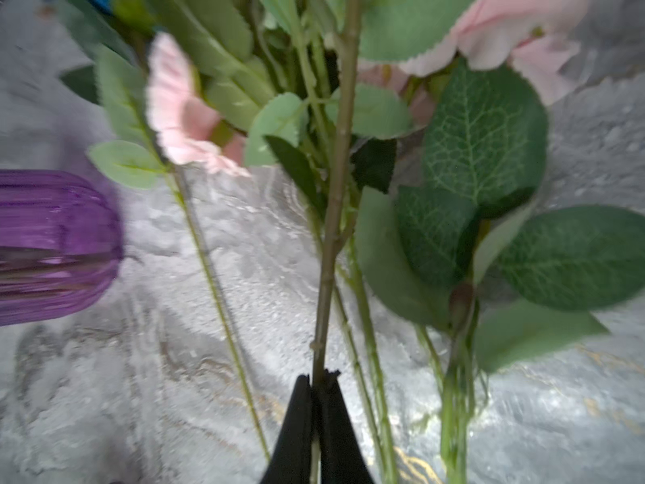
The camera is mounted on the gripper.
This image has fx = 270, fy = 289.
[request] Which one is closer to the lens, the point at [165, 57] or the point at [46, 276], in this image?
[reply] the point at [165, 57]
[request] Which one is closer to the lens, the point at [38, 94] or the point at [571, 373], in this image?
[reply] the point at [571, 373]
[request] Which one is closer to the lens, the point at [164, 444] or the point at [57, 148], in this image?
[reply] the point at [164, 444]
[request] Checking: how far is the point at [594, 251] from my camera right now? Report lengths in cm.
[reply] 7.2 centimeters
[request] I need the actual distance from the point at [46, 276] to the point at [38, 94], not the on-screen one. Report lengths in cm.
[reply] 19.9 centimeters
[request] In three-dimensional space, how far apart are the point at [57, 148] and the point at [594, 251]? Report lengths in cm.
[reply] 37.8 centimeters
